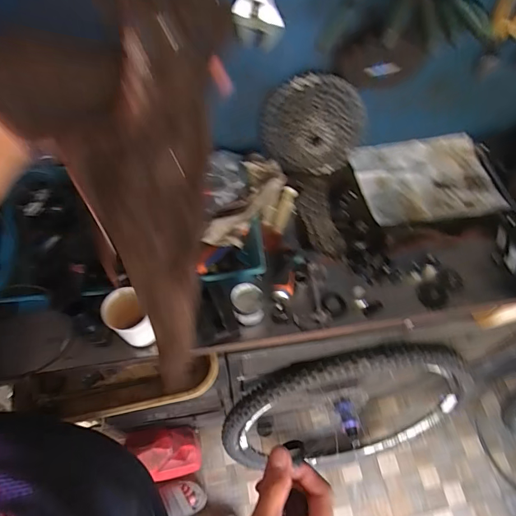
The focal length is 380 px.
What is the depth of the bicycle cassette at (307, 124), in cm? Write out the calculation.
Edge pixels: (260, 122), (365, 122)
Physical size ≈ 20.6 cm
Size in the image = 365 - 260 = 105 px
Distance = focal length * physical size / size in the image = 380 * 20.6 / 105 = 74.6 cm
